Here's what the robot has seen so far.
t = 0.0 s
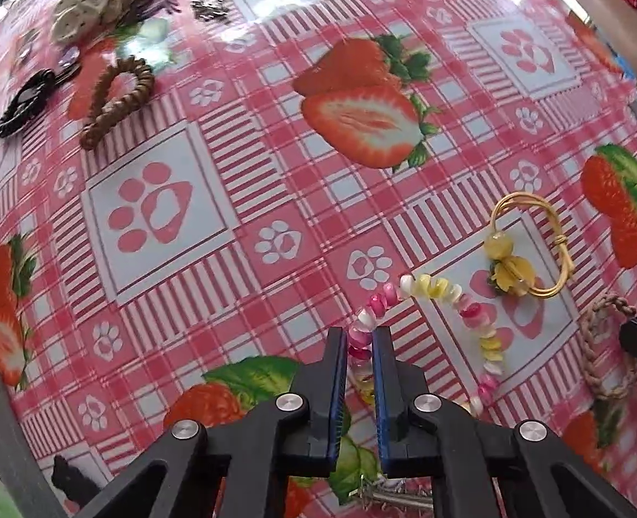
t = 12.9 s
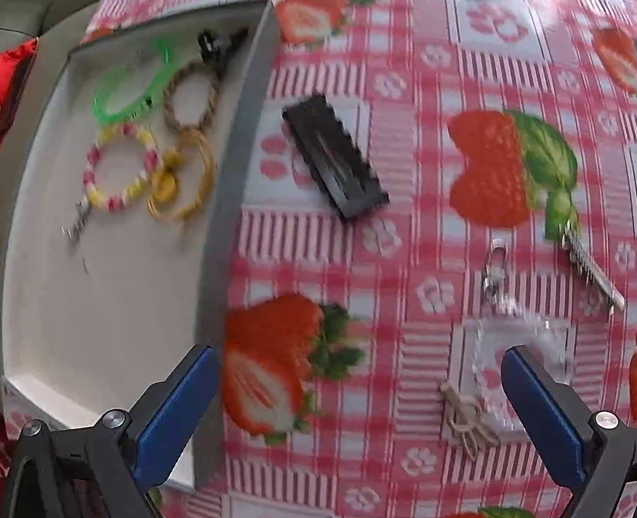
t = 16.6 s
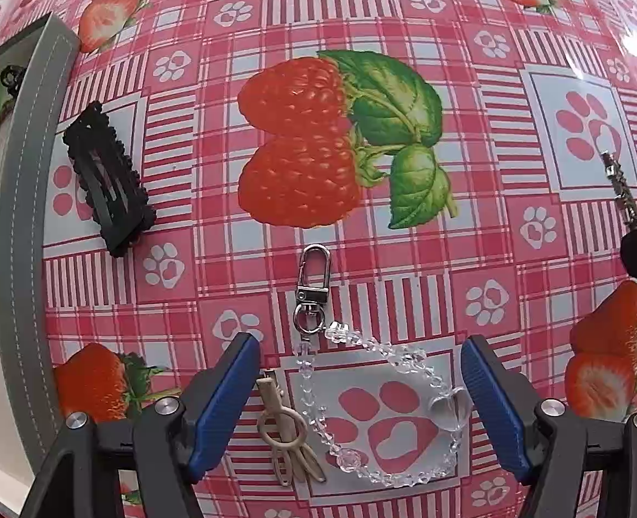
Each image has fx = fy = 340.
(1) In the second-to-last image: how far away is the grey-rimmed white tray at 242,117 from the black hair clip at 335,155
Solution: 2.2 inches
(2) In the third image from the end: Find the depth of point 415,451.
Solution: 2.5 inches
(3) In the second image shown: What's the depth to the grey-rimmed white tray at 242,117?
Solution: 6.6 inches
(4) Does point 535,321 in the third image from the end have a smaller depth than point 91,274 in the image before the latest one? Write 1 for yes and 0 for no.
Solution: 1
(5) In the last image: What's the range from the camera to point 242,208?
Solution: 5.0 inches
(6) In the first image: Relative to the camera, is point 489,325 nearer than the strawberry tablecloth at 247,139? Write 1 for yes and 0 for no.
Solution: 1
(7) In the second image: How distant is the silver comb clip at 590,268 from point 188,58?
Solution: 11.7 inches
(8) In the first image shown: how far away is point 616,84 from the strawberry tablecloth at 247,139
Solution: 11.5 inches
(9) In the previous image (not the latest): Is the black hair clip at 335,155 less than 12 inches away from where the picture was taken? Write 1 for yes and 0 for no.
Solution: 1
